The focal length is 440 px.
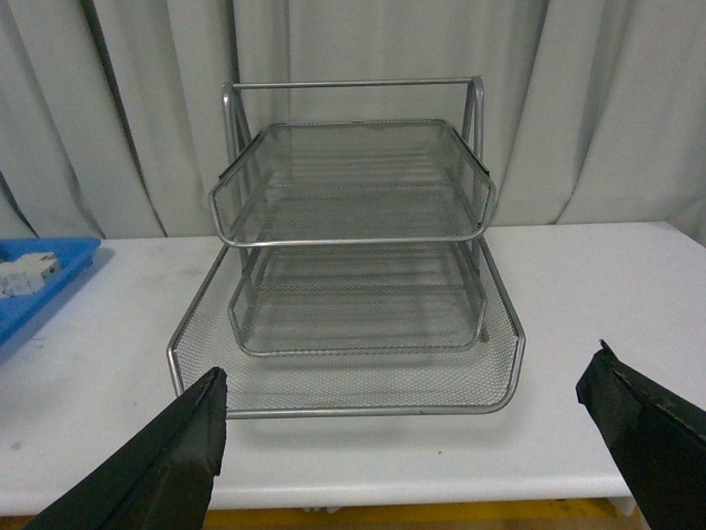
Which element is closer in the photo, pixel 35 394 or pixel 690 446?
pixel 690 446

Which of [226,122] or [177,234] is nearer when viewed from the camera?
[226,122]

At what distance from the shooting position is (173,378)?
0.303 metres

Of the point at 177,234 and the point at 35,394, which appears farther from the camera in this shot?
the point at 177,234

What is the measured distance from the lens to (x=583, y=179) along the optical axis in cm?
68.8

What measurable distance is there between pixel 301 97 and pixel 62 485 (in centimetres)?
53.9

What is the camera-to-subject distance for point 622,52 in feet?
1.901

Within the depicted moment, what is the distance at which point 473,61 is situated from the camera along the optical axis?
596mm

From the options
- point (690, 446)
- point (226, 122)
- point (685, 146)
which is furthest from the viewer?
point (685, 146)

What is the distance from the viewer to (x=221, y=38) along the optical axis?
58.6cm

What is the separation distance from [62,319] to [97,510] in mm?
621

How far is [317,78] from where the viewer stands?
62.4cm

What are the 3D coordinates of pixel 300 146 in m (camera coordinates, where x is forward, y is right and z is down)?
(0.678, -0.082, -0.192)

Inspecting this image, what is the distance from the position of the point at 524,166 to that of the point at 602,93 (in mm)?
142

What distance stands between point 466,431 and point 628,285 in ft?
1.184

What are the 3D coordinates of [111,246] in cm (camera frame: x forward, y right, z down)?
(74.3, -41.1, -4.0)

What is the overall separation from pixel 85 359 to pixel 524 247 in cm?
62.8

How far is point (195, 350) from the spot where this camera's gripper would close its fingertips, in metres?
0.274

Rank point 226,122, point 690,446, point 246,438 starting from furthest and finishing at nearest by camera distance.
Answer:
point 226,122 → point 246,438 → point 690,446

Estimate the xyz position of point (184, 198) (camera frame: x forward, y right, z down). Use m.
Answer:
(0.712, -0.274, -0.117)

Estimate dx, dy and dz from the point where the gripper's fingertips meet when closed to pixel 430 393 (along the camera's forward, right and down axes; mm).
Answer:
(220, 48, 67)

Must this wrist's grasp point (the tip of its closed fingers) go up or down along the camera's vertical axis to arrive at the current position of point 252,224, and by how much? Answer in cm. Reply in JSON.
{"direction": "up", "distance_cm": 6.6}

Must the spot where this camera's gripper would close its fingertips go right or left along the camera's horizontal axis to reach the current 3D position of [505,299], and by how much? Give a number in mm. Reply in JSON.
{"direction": "right", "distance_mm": 107}

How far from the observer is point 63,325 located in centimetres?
56.3

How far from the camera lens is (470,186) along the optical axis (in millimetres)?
465

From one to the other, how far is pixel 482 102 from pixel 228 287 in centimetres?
36.4

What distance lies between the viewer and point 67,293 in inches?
24.76
